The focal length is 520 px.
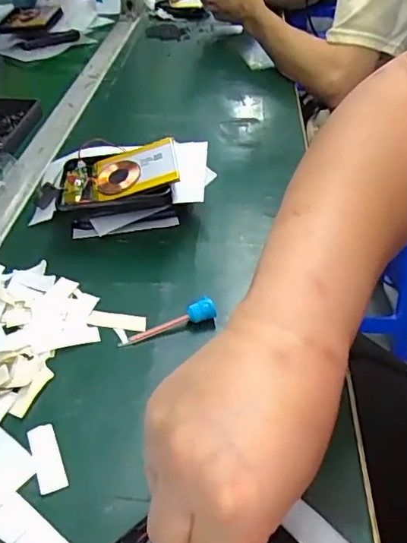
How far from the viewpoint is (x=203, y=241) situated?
0.482m

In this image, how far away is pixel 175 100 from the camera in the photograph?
0.752m

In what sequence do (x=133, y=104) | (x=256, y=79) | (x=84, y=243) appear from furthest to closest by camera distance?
(x=256, y=79)
(x=133, y=104)
(x=84, y=243)

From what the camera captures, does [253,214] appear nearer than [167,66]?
Yes

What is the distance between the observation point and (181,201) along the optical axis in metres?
0.468

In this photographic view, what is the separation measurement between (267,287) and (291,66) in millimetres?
631

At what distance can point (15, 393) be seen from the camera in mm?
347

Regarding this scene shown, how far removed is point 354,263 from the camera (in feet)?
0.855

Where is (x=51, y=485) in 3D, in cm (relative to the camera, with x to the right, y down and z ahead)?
(-8.8, 12.3, 30.3)

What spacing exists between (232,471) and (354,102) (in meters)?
0.243

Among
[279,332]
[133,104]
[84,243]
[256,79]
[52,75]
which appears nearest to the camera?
[279,332]

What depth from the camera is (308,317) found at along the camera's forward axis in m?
0.237

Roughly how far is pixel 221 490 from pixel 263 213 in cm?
36.4

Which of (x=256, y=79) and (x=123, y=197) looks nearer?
(x=123, y=197)

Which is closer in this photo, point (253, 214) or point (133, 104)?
point (253, 214)

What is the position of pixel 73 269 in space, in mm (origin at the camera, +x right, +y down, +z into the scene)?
(-111, -2, 443)

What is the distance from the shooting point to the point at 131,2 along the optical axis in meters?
1.099

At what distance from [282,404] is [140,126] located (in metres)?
0.544

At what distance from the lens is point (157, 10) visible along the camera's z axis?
110.0 centimetres

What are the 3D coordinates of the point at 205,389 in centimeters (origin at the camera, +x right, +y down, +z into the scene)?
(0.1, 5.0, 22.4)

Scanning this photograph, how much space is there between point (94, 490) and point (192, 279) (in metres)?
0.193

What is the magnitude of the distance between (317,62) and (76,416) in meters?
0.613

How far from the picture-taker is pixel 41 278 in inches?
17.07
